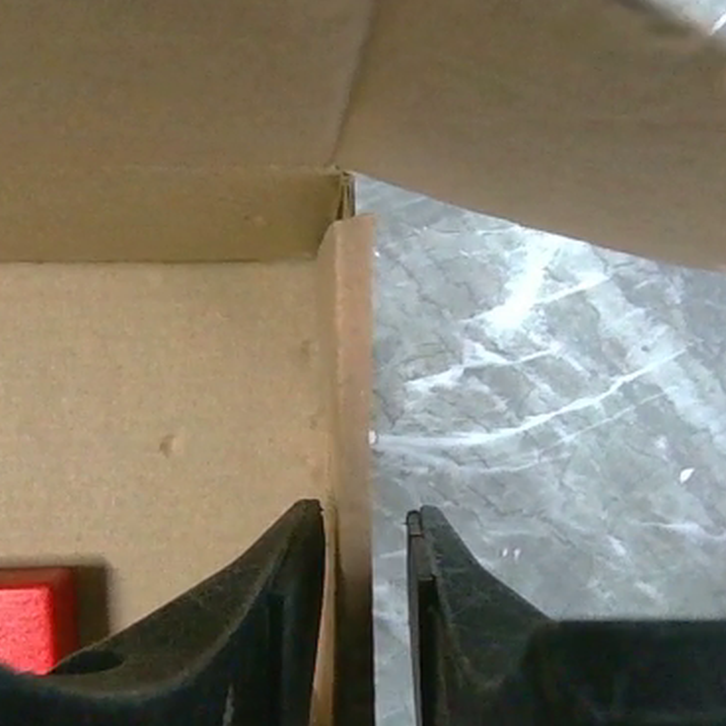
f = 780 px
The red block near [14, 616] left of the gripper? yes
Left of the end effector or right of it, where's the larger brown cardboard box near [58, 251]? left
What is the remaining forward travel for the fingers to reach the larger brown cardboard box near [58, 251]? 0.038 m
